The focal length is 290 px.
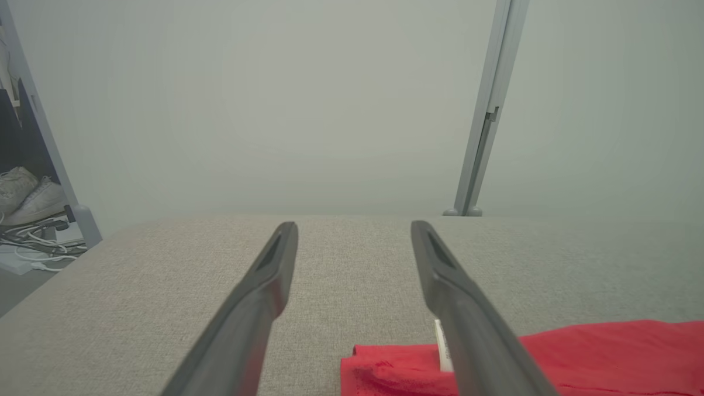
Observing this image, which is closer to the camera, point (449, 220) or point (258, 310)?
point (258, 310)

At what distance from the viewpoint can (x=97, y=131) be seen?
647 millimetres

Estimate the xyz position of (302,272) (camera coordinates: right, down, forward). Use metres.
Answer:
(-0.053, 0.081, 0.305)

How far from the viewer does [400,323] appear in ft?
0.799

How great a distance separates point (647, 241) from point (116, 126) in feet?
3.404

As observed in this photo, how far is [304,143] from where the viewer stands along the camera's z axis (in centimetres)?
68.2

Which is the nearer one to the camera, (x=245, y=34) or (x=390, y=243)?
(x=390, y=243)

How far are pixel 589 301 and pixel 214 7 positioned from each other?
2.498ft

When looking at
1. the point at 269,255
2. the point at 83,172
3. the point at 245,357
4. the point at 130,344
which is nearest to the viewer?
the point at 245,357

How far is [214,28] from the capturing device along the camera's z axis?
0.583m

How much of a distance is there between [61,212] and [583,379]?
60.48 inches

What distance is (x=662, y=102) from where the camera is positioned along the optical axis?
66.5 cm

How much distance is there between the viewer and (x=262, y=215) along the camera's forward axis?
44.7cm

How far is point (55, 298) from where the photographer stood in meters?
0.280

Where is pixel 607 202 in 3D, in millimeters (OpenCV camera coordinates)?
(737, 13, 777)

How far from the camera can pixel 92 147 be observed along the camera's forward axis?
66.2cm

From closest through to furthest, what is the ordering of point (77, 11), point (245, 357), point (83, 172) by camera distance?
point (245, 357), point (77, 11), point (83, 172)

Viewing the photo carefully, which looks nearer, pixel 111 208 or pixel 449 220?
pixel 449 220

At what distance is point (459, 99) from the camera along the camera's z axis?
656 millimetres

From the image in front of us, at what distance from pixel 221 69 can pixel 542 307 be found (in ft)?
2.272

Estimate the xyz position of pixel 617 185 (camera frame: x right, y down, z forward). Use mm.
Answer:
(746, -36, 755)

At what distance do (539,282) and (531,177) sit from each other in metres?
0.547

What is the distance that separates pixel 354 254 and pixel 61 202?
4.277ft
